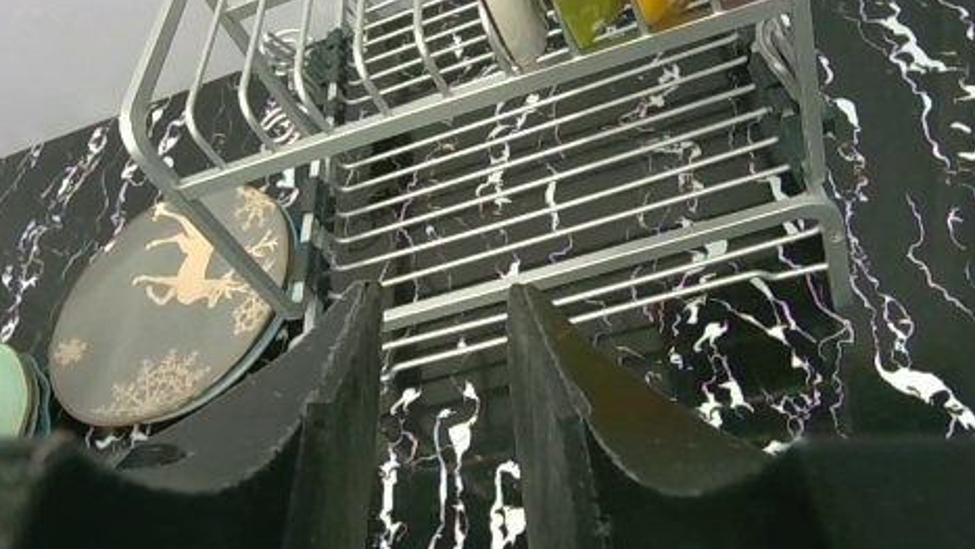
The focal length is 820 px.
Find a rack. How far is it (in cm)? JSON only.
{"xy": [646, 168], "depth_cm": 55.6}
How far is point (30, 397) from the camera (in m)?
0.599
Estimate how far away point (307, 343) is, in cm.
11.2
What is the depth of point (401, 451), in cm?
49.6
